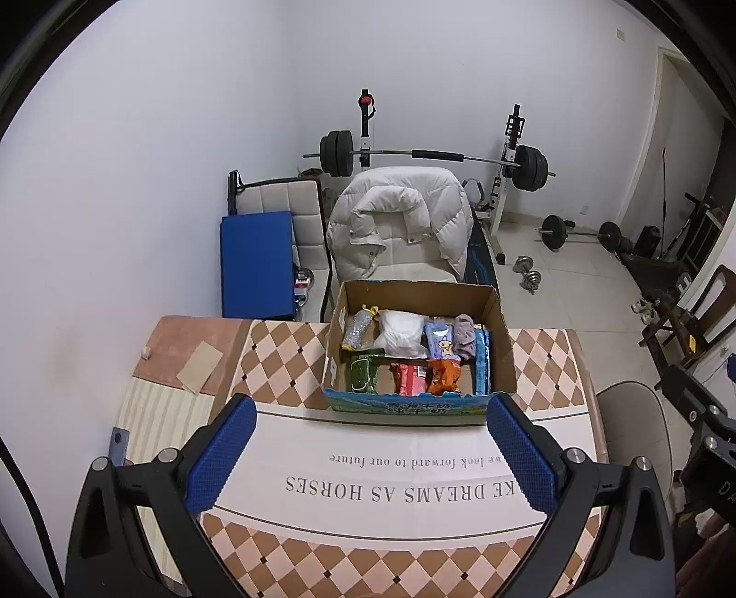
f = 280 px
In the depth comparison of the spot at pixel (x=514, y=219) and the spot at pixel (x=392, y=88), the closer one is the spot at pixel (x=392, y=88).
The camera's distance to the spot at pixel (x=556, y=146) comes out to 1.54 meters.
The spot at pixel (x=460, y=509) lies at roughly 0.40 meters from the camera.
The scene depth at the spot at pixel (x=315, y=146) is 1.81 meters.
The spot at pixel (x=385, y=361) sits 0.58 meters from the camera.
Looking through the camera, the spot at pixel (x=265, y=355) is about 0.62 meters away.
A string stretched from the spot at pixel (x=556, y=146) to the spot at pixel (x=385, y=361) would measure 2.20 meters.
